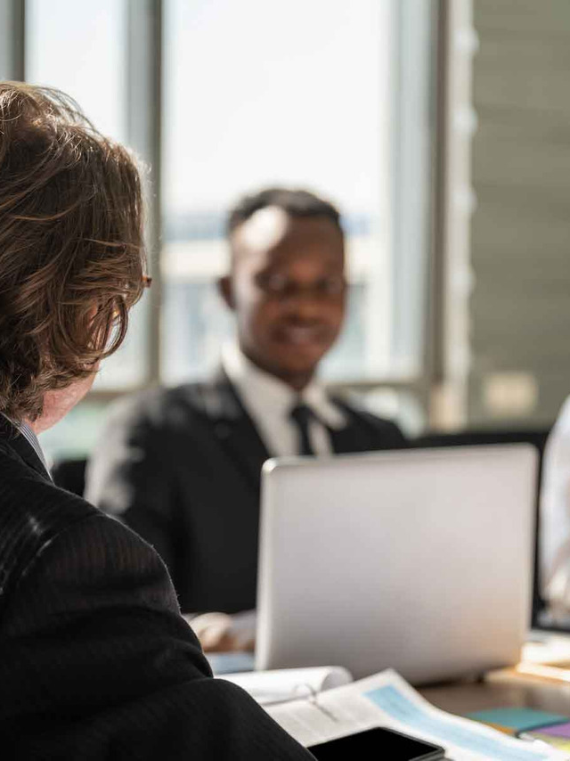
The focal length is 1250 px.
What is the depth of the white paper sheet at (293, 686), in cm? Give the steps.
Edges: (220, 678), (346, 670)
Actual size ≈ 14.2 cm
Size in pixels = √((346 - 220)² + (678 - 670)²) = 126 px
Distance = focal length · actual size / size in pixels = 1250 · 14.2 / 126 = 140.9 cm
